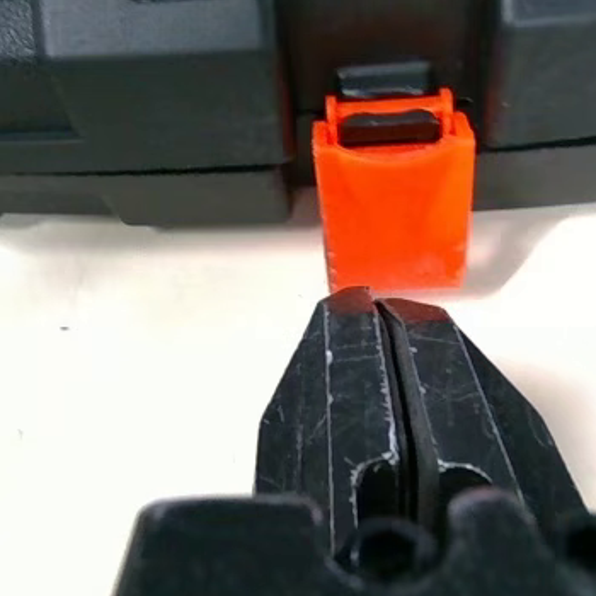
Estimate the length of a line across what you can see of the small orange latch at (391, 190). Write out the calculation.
Actual size ≈ 2.7 cm
Opposite edges: (320, 195), (474, 186)
Apparent size = √((474 − 320)² + (195 − 186)²) = 154 px
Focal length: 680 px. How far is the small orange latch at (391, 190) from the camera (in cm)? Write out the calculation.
Depth = focal length × actual size ÷ apparent size = 680 × 2.7 ÷ 154 = 11.9 cm
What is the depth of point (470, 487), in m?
0.07
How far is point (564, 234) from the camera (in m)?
0.15
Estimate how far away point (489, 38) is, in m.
0.11
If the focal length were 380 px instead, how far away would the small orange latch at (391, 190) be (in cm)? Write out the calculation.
Depth = focal length × actual size ÷ apparent size = 380 × 2.7 ÷ 154 = 6.7 cm
